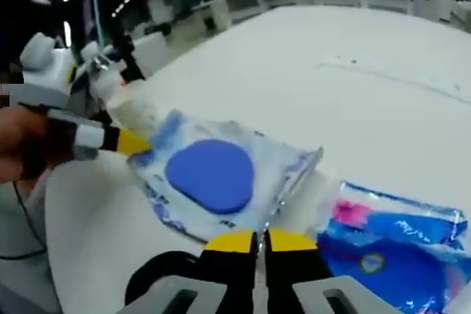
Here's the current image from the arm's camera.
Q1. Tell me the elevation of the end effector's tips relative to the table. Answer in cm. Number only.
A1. 2.6

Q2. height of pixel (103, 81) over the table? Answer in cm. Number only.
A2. 11.1

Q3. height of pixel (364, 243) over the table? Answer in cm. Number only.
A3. 3.4

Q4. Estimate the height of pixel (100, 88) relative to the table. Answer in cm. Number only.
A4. 10.4

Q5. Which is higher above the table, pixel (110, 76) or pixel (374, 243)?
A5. pixel (110, 76)

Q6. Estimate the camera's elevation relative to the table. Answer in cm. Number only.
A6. 15.3

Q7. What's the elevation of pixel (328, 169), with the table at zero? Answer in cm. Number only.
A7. 0.0

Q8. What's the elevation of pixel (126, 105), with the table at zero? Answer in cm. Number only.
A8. 7.4

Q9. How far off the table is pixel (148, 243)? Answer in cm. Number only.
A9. 0.0

